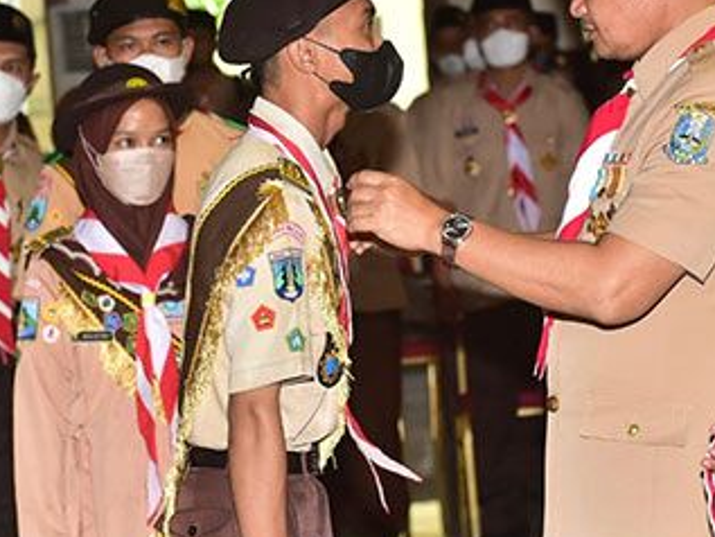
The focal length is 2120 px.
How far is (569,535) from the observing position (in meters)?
2.86

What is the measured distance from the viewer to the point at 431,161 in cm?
696

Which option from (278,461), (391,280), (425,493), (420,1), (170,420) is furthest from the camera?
(420,1)

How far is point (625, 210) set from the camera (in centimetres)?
269

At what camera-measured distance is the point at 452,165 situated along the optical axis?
6904mm

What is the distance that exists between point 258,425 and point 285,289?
17 centimetres

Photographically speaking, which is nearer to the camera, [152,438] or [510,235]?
[510,235]

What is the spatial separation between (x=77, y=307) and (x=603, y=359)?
1132 mm

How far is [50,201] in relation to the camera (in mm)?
3956

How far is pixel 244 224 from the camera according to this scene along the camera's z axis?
8.88 ft

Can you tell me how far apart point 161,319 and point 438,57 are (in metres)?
6.50

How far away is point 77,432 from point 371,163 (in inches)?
110

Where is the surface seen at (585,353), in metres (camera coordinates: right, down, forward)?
(0.31, 0.11, 2.83)

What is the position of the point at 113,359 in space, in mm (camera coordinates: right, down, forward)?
(-414, 155, 3622)

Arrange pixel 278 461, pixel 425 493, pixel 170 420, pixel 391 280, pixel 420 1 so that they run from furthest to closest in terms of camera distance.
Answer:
1. pixel 420 1
2. pixel 425 493
3. pixel 391 280
4. pixel 170 420
5. pixel 278 461

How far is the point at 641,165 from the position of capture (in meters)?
2.77

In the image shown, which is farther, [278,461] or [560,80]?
[560,80]

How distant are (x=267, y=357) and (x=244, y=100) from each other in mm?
3705

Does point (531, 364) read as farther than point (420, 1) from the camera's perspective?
No

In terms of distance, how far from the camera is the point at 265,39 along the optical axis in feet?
9.11

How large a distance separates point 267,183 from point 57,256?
39.8 inches

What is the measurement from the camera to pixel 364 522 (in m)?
6.80

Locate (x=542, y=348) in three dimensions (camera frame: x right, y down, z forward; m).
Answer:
(0.26, 0.11, 2.98)
